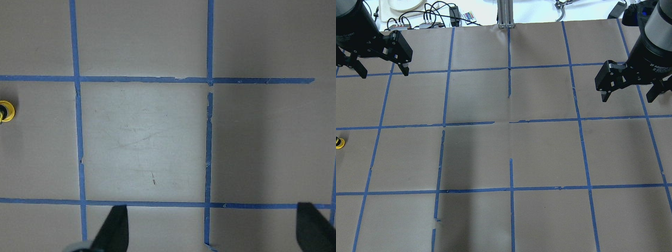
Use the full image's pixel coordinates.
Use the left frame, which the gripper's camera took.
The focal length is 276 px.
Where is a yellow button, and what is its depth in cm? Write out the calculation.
Location: (5, 112)
Opposite edges: (6, 100), (6, 121)
Size in pixels = 121 − 100 = 21 px
Real size ≈ 3.8 cm
Depth = focal length × real size ÷ size in pixels = 276 × 3.8 ÷ 21 = 49.9 cm
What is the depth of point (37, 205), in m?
0.542
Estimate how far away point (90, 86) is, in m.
0.502
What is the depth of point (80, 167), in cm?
52.7
